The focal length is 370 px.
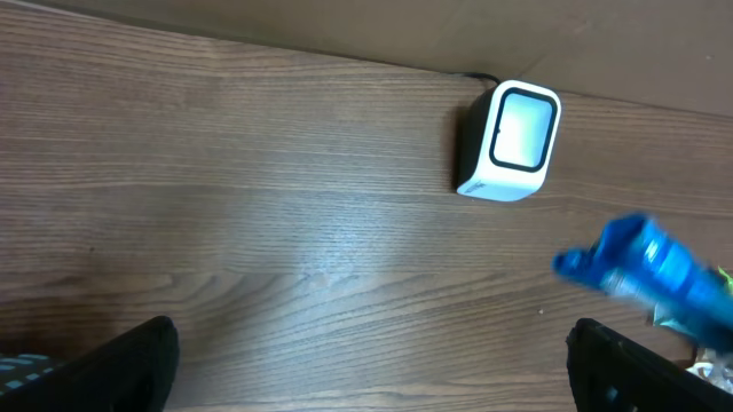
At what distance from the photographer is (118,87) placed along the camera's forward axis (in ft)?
1.221

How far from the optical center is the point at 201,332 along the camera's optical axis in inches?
14.12

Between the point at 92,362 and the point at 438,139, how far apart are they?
0.435 meters

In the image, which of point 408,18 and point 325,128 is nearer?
point 408,18

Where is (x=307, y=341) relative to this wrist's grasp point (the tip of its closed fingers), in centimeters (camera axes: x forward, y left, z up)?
(29.0, 6.3, -10.6)

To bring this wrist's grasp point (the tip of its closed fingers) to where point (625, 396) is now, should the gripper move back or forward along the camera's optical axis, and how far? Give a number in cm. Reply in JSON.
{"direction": "back", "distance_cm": 2.3}

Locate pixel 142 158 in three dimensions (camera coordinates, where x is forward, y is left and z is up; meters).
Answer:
(0.368, 0.226, 0.049)

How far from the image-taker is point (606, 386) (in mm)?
78

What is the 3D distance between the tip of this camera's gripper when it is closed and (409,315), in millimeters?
340

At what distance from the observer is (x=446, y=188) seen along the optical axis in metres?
0.458

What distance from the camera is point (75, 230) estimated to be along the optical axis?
1.124ft

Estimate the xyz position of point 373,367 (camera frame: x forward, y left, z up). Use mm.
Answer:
(400, -5, -173)

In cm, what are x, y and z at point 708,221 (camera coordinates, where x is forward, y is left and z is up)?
(57.8, -53.3, -2.2)

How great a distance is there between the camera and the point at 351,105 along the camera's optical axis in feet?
1.444

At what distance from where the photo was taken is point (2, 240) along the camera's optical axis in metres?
0.326

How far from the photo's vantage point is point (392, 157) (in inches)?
17.50

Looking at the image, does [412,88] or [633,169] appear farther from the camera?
[633,169]

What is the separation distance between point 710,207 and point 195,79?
2.510ft

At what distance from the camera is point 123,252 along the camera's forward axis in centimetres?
35.1

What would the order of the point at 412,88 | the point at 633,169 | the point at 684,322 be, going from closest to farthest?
the point at 684,322
the point at 412,88
the point at 633,169

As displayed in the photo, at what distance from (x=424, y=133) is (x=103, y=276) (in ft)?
1.220

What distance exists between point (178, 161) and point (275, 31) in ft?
0.577

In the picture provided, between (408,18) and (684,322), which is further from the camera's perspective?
(408,18)

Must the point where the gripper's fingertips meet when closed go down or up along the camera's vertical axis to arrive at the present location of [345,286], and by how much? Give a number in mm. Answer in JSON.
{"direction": "down", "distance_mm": 53}

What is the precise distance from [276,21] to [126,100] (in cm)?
17.3

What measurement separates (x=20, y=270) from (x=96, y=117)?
15.5 centimetres

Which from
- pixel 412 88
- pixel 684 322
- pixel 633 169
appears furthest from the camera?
pixel 633 169
